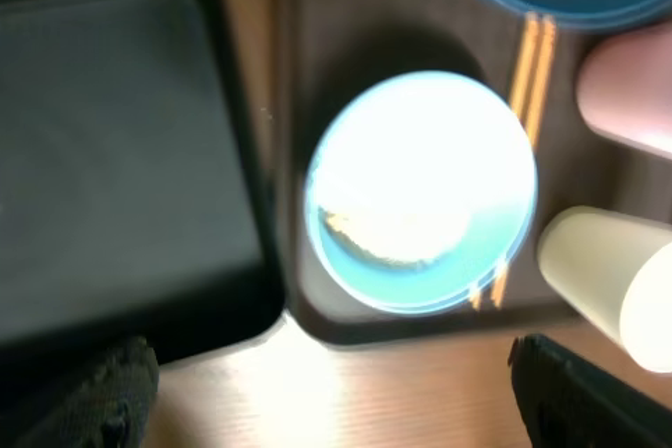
Question: What translation, sideways and vertical only, points the jaws at the brown tray seen at (378, 20)? A rough figure will do. Write numbers in words.
Answer: Right by twenty-six millimetres; up by fifty-one millimetres

Question: Find the distance between the brown tray seen at (378, 20) and the camera. A rough figure will do. Write numbers in words.
Answer: Two hundred forty-five millimetres

Question: Is the black tray seen at (78, 236) or the light-blue bowl seen at (431, 112) nearer my end effector?
Answer: The light-blue bowl

